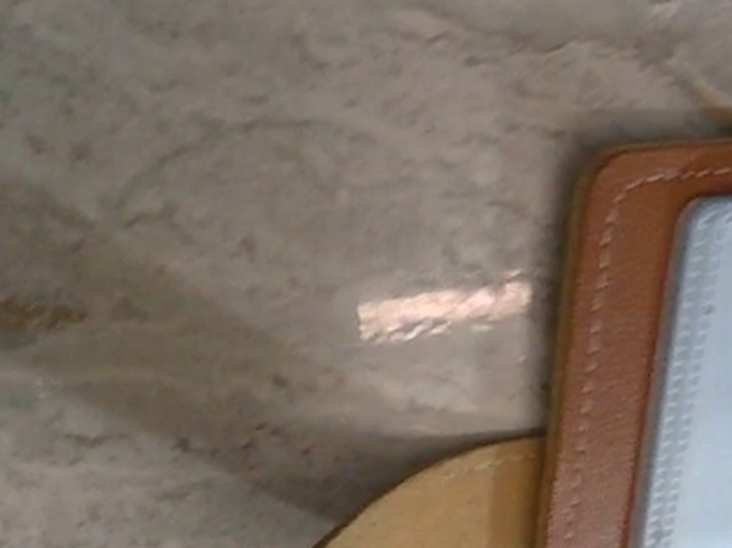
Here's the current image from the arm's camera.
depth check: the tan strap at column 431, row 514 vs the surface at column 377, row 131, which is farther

the tan strap at column 431, row 514

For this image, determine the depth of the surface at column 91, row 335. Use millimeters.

about 103mm

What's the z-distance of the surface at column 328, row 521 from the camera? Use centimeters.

about 12.2cm

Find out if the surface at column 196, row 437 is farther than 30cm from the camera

no

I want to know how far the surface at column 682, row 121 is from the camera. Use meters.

about 0.111m

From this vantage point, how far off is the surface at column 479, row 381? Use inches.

about 4.7in

